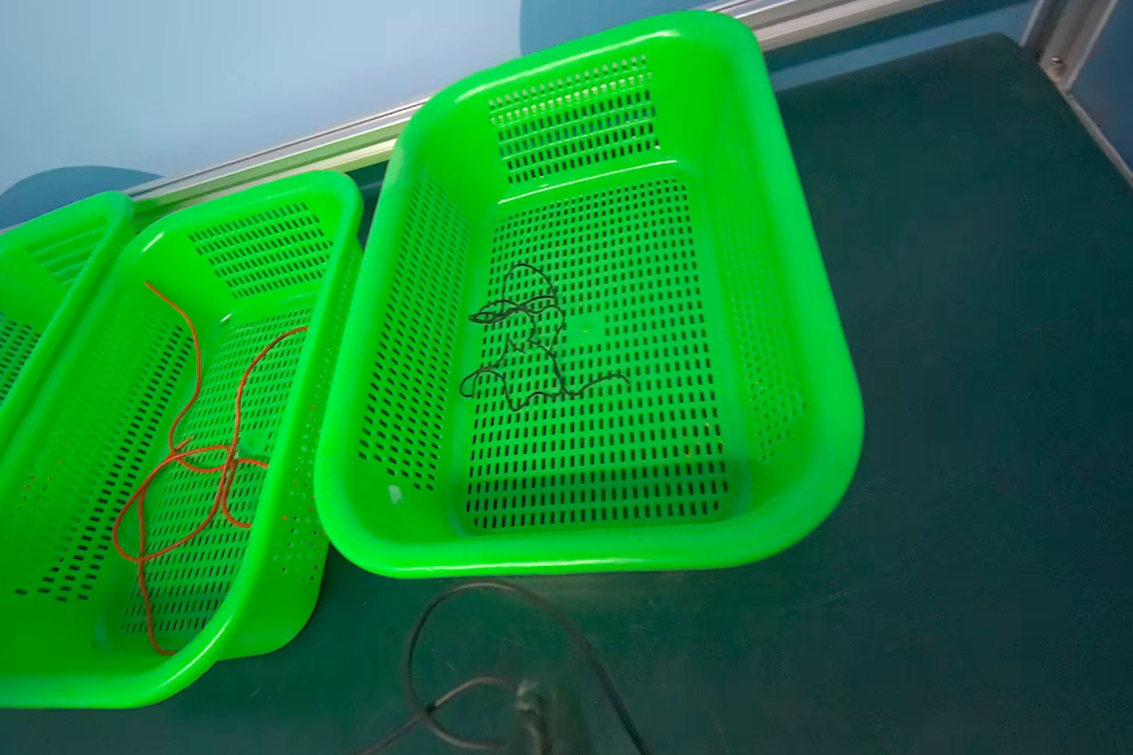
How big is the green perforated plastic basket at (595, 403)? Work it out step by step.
Real size ~ 27.5 cm
Edges: (333, 395), (820, 256)
Apparent size = sqrt((820 - 333)**2 + (395 - 256)**2) = 506 px
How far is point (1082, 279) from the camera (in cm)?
31.4
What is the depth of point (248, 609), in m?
0.266
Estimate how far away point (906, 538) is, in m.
0.275
